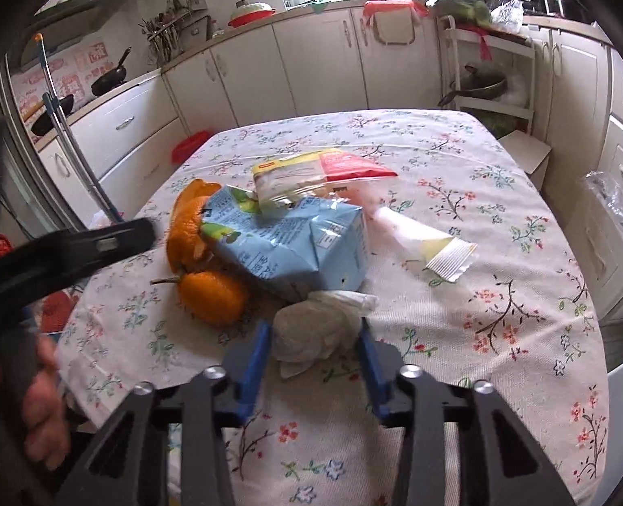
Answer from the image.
<question>What's the depth to the surface at [421, 332] in millimetres?</question>
<answer>116</answer>
<question>What's the camera depth reading for the surface at [118, 209] in millimetres?</question>
<answer>957</answer>
<question>What's the z-distance of the surface at [274, 161] from the camera in millimetres?</question>
<answer>226</answer>
